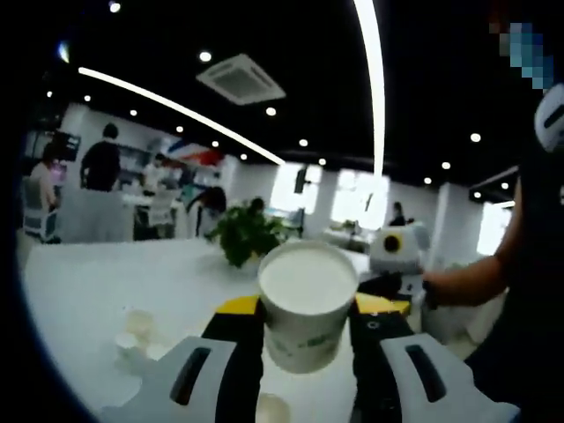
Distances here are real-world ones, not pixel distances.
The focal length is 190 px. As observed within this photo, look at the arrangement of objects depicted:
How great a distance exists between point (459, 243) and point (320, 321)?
5.069 metres

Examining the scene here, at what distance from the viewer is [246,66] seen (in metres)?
1.513

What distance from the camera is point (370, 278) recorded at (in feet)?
0.770

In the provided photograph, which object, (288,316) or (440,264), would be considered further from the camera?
(440,264)

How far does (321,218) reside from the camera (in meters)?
5.658

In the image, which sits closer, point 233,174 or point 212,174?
point 212,174

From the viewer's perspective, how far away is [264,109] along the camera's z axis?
3437mm

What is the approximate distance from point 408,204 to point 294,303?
5652 millimetres

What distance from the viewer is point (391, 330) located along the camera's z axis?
6.1 cm

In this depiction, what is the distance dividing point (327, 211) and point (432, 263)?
3.454 metres

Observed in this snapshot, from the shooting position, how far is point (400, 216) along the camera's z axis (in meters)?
3.153

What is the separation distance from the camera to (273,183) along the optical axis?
6177 millimetres

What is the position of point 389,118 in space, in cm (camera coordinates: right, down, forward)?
(152.9, -169.0, 265.9)

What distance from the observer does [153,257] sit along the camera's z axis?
67.7 cm

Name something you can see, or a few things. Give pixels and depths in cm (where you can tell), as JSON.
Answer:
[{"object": "potted plant", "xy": [247, 233], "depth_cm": 73.6}, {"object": "paper cup", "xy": [306, 303], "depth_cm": 8.1}, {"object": "white table", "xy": [106, 282]}]

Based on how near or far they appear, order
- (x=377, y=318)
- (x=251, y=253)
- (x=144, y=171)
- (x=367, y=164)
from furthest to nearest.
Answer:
(x=367, y=164), (x=144, y=171), (x=251, y=253), (x=377, y=318)

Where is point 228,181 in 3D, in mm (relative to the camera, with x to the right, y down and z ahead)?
(-2582, -1271, 6280)

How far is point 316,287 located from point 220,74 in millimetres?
2581
